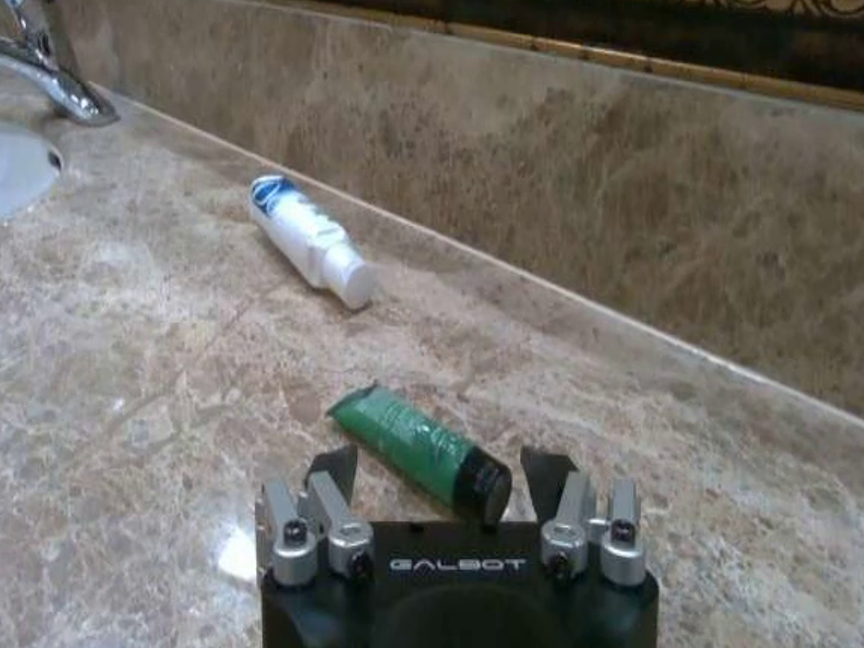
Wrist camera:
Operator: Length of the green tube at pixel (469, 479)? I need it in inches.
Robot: roughly 4 in
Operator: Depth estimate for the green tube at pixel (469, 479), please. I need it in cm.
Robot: roughly 22 cm
